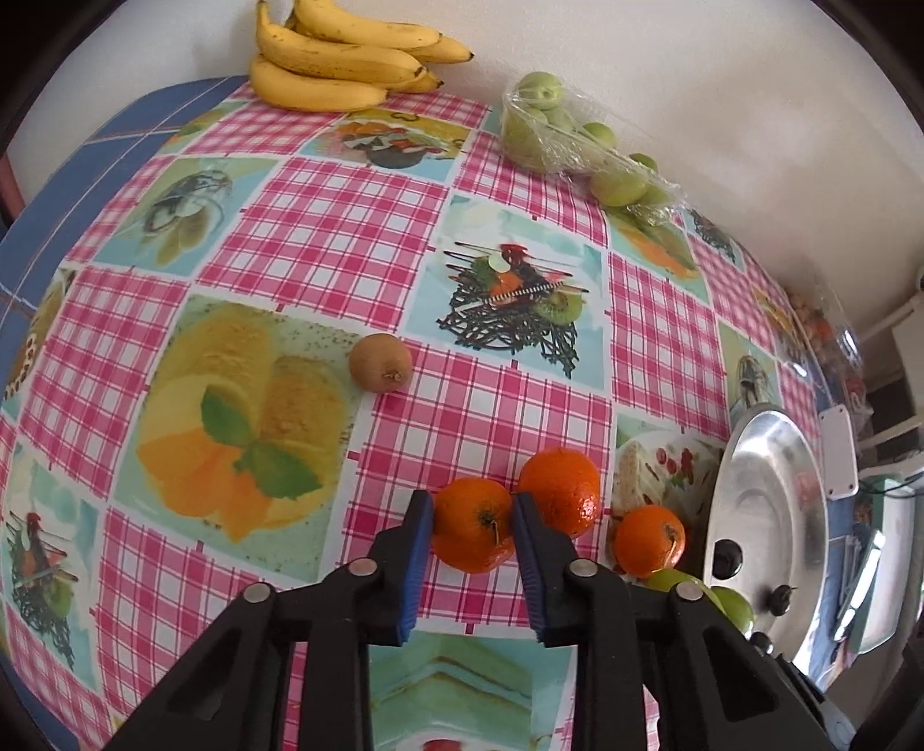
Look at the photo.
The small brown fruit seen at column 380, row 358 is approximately one inch in width.
